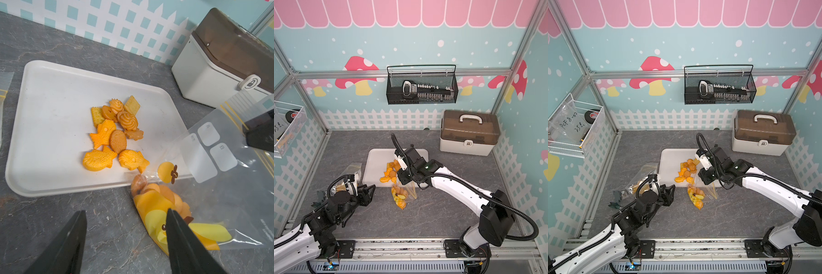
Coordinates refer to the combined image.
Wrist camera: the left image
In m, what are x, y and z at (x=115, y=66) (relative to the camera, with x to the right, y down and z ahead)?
(-0.068, -0.200, 0.457)

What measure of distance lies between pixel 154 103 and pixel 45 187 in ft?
1.10

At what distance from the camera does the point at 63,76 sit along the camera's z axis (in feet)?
1.08

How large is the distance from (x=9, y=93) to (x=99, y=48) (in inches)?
12.26

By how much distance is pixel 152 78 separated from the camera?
52.7cm

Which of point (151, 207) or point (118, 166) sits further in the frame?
point (118, 166)

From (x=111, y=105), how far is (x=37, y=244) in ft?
0.81

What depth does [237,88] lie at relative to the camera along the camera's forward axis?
53.1 cm

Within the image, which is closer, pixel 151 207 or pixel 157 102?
pixel 151 207

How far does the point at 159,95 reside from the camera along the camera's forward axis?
478 mm

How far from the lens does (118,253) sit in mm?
208

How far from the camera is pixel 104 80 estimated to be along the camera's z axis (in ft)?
1.28

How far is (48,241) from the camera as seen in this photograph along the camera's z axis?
0.584 ft

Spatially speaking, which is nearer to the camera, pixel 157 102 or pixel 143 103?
pixel 143 103

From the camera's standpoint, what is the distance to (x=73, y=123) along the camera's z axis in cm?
27.9

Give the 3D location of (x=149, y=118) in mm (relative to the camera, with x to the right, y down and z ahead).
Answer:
(32, -47, 396)

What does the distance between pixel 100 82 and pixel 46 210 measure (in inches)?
11.55
